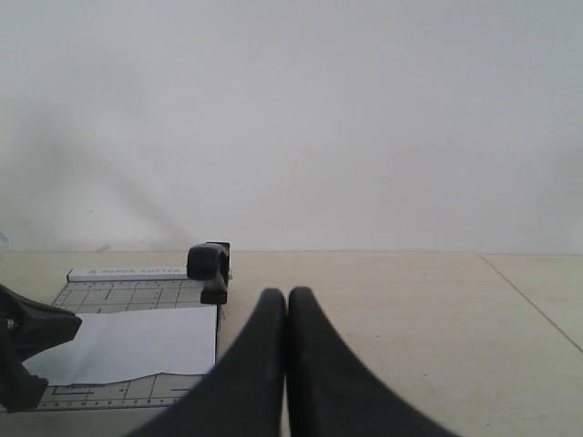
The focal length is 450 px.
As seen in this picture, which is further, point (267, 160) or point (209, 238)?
point (209, 238)

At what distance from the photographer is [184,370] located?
1.319 ft

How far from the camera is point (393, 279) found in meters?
0.643

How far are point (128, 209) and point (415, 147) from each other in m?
0.436

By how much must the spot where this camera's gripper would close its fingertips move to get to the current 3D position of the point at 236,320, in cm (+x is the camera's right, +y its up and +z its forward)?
(-6.1, -11.8, 41.8)

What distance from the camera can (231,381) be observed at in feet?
0.244

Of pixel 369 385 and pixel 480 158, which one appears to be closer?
pixel 369 385

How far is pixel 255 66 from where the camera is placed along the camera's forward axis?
0.605 m

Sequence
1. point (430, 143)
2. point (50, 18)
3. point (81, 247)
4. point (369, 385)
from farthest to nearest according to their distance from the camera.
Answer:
point (81, 247), point (430, 143), point (50, 18), point (369, 385)

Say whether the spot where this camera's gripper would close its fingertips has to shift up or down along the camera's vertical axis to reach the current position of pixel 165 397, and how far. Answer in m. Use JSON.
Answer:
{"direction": "down", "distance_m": 0.133}

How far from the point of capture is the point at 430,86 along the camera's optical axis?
2.040ft

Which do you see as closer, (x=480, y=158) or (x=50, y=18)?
(x=50, y=18)

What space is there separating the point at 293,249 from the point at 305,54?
300mm

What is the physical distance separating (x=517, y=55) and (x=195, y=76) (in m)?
0.433

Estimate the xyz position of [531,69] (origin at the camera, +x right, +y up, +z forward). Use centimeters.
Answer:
(33.2, 16.8, 61.8)

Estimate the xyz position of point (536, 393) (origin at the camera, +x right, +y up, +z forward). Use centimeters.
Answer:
(24.2, -19.5, 44.1)

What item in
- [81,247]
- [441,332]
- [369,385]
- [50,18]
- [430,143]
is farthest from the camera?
[81,247]

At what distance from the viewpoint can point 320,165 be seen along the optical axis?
66.2 cm

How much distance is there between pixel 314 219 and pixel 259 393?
0.628m

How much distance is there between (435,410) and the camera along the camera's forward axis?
0.418 metres

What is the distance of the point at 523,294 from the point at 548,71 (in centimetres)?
30.6

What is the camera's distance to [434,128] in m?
0.646

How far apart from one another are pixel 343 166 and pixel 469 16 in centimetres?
25.4

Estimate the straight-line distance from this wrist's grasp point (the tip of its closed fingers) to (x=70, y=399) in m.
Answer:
0.331

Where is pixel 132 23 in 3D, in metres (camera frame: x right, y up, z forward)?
(-0.197, 0.217, 0.579)

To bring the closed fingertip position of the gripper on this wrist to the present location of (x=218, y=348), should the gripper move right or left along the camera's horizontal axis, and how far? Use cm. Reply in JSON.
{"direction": "left", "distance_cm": 6.9}

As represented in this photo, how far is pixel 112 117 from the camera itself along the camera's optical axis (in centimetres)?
62.7
